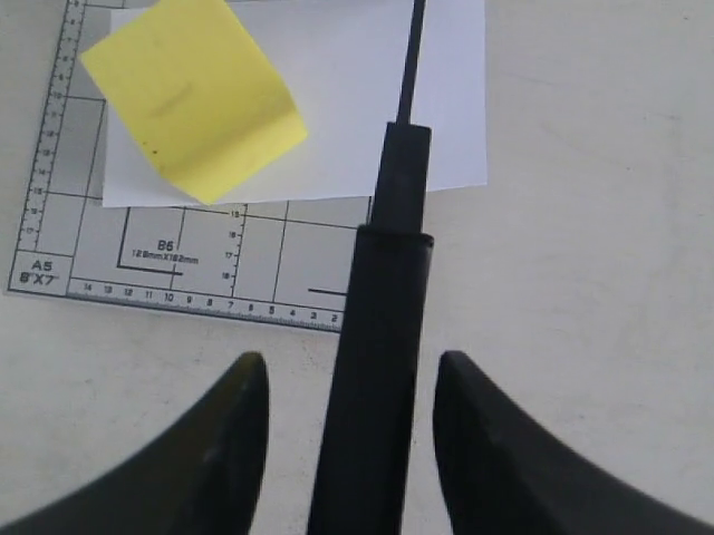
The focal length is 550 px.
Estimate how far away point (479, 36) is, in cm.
30.7
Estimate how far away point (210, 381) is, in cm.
29.4
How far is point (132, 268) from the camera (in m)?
0.27
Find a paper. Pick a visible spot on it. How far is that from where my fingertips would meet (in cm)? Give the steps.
Where the fingertips would meet: pixel (352, 390), depth ≈ 12.0 cm
Paper: pixel (204, 105), depth ≈ 21.0 cm
Forward = object depth - fingertip depth = 21.0 - 12.0 = 9.0 cm
Right of the fingertips ≈ -5.7 cm
Down from the fingertips ≈ -8.5 cm
Total distance = sqrt(forward^2 + right^2 + down^2) = sqrt(9.0^2 + (-5.7)^2 + (-8.5)^2) = 13.6 cm
